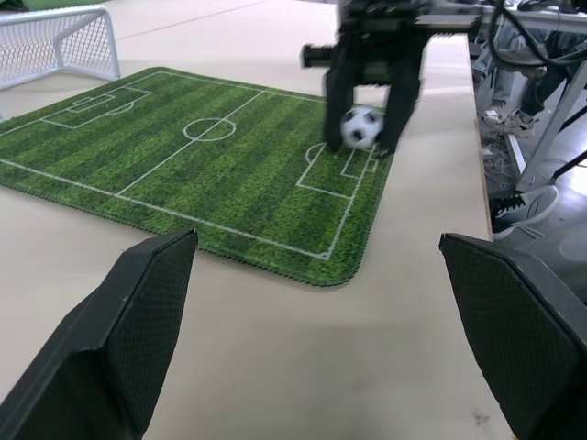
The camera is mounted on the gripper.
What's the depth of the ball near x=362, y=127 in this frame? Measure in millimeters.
210
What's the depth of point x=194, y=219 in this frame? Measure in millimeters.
161
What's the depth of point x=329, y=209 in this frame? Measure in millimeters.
172
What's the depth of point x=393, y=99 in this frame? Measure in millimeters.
198
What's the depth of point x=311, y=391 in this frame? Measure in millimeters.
104
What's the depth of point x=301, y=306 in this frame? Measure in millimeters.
129
